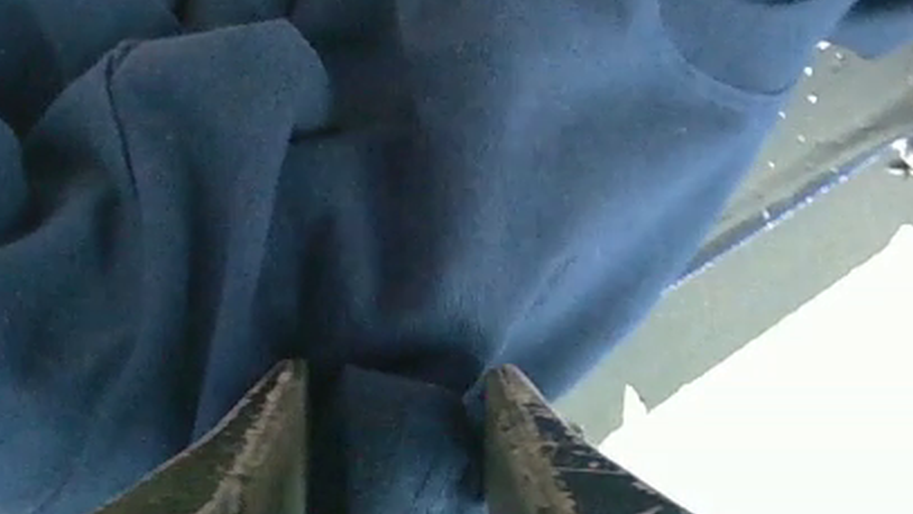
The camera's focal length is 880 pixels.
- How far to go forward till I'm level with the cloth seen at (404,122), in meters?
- 0.047 m
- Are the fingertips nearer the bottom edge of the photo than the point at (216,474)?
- no
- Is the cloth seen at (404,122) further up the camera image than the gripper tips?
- yes
